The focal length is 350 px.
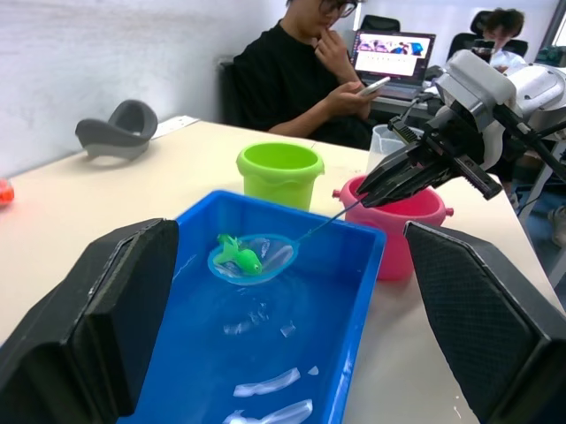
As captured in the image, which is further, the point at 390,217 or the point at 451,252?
the point at 390,217

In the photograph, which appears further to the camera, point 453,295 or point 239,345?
point 239,345

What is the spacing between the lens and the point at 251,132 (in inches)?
31.82

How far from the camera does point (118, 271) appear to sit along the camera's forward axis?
0.205 feet

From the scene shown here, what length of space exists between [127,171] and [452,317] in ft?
1.938

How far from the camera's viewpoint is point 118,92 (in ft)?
2.278

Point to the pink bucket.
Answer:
(394,214)

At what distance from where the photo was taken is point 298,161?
0.463 meters

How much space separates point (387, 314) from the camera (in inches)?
12.48

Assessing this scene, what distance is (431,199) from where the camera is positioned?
11.34 inches

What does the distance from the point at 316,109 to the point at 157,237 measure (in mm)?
917

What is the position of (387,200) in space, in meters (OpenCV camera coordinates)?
(0.091, -0.009, 0.299)

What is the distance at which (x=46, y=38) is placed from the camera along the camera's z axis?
1.768ft

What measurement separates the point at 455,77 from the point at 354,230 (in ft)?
0.443

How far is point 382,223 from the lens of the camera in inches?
11.06

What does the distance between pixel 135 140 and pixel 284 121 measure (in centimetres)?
51.6

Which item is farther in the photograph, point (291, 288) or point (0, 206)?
point (0, 206)

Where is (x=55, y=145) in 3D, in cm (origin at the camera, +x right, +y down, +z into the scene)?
(-39.4, -11.4, 59.6)
